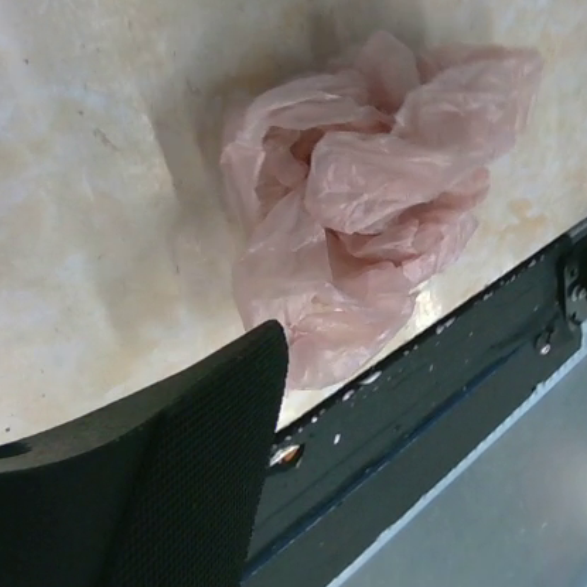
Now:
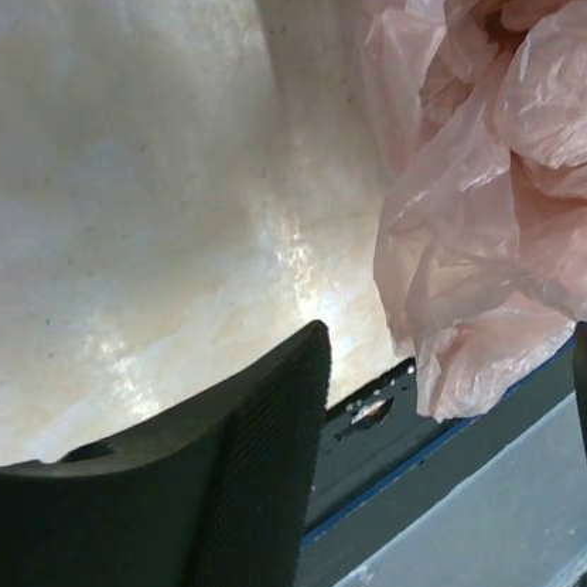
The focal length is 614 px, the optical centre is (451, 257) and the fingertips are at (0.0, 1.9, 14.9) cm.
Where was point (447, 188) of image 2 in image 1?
[280, 248]
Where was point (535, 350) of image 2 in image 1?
[354, 349]
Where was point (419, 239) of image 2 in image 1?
[266, 289]
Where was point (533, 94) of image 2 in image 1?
[322, 186]
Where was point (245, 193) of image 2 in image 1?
[167, 283]
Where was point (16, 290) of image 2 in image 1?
[24, 350]
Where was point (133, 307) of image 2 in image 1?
[97, 362]
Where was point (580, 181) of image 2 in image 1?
[377, 246]
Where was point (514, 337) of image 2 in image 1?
[333, 338]
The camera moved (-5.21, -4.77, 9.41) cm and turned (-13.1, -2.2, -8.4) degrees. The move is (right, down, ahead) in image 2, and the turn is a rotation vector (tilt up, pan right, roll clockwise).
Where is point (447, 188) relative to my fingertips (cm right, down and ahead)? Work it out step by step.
Same point in image 1: (280, 248)
Lens distortion: small
Corrected for the turn = (280, 248) rotated by (13.1, 2.2, 8.4) degrees = (313, 82)
Disparity in x = 313 − 447 = -134 px
Pixels from centre = 313 − 451 = -138 px
Depth = (focal length × move right − pixels from centre × move ahead) ÷ disparity = (614 × (-5.21) − (-138) × 9.41) ÷ (-134) = (-3198.94 − (-1298.58)) ÷ (-134) = -1900.36 ÷ (-134) = 14.2 cm
Right of the camera = (x − centre x) × depth ÷ focal length = (447 − 451) × 14.2 ÷ 614 = -0.1 cm
Down from the camera = (y − centre y) × depth ÷ focal length = (188 − 257) × 14.2 ÷ 614 = -1.6 cm
From the fingertips = (right, down, depth) − fingertips = (-0.1, -1.6, 14.2) − (0.0, 1.9, 14.9) = (-0.1, -3.5, -0.7) cm
Between the fingers? no
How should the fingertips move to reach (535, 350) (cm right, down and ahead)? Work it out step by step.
Same point in image 1: (354, 349)
Lens distortion: small
Corrected for the turn = (354, 349) rotated by (13.1, 2.2, 8.4) degrees = (377, 195)
Disparity in x = 377 − 535 = -158 px
Pixels from centre = 377 − 451 = -74 px
Depth = (focal length × move right − pixels from centre × move ahead) ÷ disparity = (614 × (-5.21) − (-74) × 9.41) ÷ (-158) = (-3198.94 − (-696.34)) ÷ (-158) = -2502.6 ÷ (-158) = 15.8 cm
Right of the camera = (x − centre x) × depth ÷ focal length = (535 − 451) × 15.8 ÷ 614 = 2.2 cm
Down from the camera = (y − centre y) × depth ÷ focal length = (350 − 257) × 15.8 ÷ 614 = 2.4 cm
From the fingertips = (right, down, depth) − fingertips = (2.2, 2.4, 15.8) − (0.0, 1.9, 14.9) = (2.2, 0.5, 0.9) cm
Between the fingers? maybe
